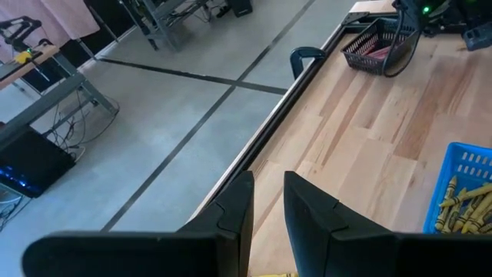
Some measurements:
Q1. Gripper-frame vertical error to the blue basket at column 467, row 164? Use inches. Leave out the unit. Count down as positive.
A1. 4

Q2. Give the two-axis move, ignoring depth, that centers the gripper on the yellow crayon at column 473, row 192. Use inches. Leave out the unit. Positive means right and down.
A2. [12, 5]

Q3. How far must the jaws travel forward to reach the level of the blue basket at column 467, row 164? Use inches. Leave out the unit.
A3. 9

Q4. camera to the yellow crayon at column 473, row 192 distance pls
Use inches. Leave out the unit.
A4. 13

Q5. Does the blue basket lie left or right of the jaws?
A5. right

